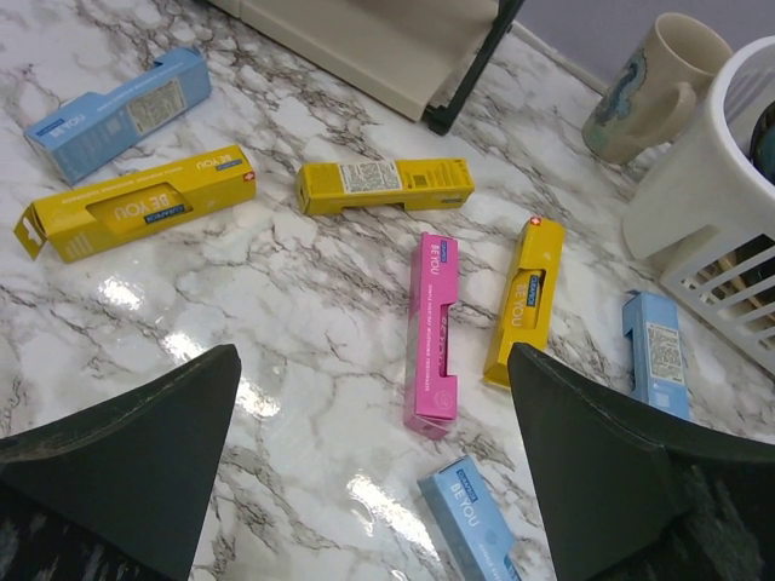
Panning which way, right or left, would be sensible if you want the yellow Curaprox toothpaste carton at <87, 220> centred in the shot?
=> left
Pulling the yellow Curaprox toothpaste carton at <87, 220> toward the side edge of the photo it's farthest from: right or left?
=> right
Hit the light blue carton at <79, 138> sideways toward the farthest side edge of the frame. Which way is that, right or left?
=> right
